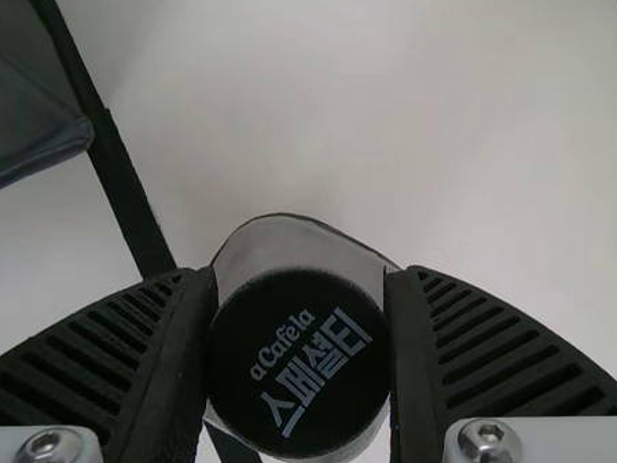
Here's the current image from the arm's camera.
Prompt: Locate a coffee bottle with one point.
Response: (x=296, y=371)

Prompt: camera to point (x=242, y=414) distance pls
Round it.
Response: around 4 in

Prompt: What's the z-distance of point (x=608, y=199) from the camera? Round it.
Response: around 12 in

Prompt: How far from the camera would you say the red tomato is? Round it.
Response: not found

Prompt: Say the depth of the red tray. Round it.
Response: no red tray in this image

